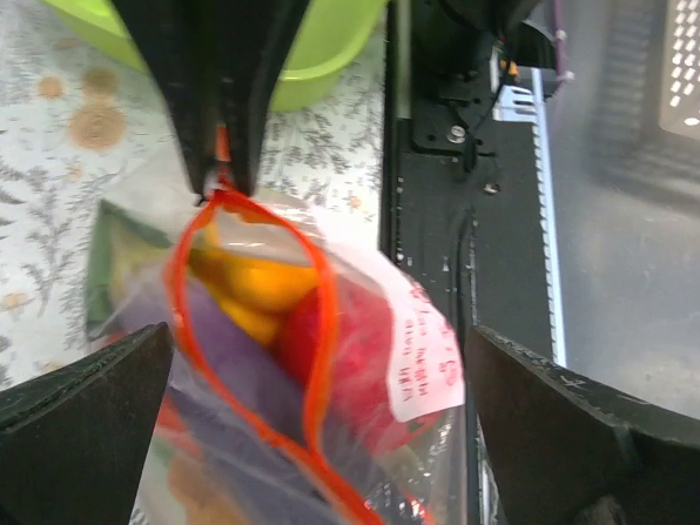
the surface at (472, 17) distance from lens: 356mm
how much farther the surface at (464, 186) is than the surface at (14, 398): 337mm
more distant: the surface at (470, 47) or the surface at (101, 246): the surface at (470, 47)
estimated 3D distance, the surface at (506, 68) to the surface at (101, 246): 349mm
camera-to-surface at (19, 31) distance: 424mm
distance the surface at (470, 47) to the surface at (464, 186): 108mm
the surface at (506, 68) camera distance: 413mm
